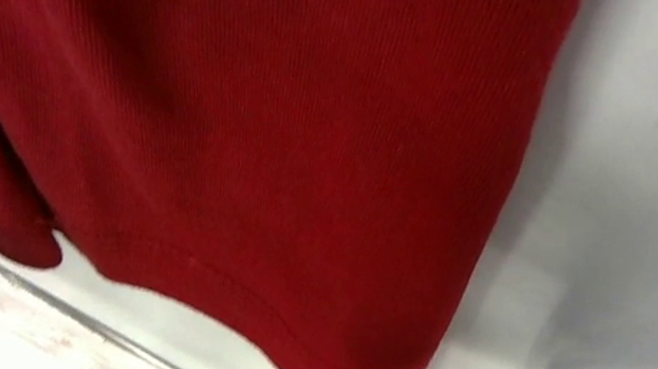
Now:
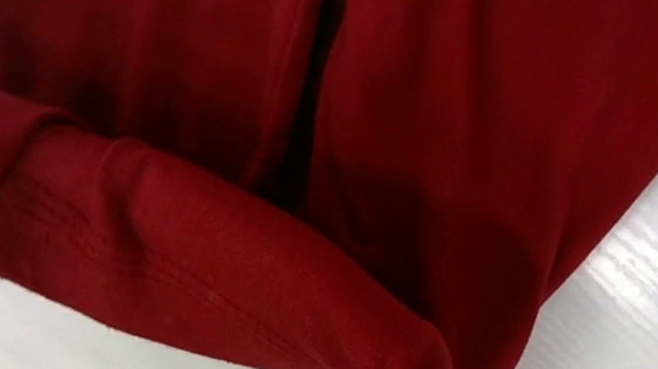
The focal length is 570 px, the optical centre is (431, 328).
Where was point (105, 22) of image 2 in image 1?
out of view
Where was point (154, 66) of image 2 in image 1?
out of view
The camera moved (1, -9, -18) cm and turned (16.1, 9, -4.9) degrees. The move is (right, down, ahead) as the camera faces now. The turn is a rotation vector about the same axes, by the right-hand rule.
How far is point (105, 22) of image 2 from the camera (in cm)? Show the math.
Match in image 1: out of view, so can't triangulate
Depth ≈ 18.3 cm
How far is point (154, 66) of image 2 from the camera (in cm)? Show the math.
Match in image 1: out of view, so can't triangulate
Depth ≈ 18.5 cm
